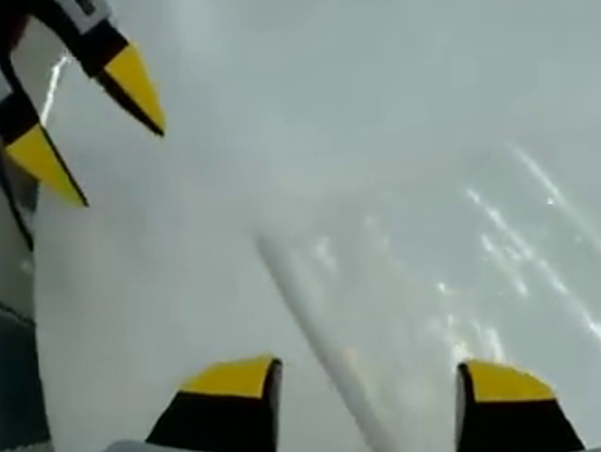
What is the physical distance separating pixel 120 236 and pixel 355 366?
6.39 inches

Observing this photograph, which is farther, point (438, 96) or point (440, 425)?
point (438, 96)

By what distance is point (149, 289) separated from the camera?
8.21 inches

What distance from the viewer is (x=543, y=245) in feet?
0.693

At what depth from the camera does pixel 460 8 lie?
1.575 feet

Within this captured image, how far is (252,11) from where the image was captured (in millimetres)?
463

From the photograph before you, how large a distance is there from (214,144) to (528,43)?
42.3cm

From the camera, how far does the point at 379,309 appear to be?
0.196m

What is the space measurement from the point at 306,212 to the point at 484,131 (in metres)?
0.167

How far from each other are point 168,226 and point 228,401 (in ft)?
0.557

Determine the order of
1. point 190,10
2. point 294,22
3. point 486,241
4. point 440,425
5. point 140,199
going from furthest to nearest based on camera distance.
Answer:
point 190,10 → point 294,22 → point 140,199 → point 486,241 → point 440,425

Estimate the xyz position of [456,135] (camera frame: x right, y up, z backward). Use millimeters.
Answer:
(123, 71, -283)

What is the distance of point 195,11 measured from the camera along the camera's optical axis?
0.477 metres

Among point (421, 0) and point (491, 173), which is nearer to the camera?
point (491, 173)

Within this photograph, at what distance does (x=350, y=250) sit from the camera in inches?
8.67

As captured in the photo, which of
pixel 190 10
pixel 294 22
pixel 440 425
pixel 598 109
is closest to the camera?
pixel 440 425

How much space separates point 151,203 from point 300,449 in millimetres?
177

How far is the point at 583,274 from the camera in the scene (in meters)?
0.193

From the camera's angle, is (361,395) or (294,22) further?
(294,22)

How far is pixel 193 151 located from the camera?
0.280m

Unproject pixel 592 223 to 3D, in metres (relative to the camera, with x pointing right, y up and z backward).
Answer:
(0.203, -0.005, -0.218)

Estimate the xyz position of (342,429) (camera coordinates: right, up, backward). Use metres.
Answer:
(0.015, -0.093, -0.159)
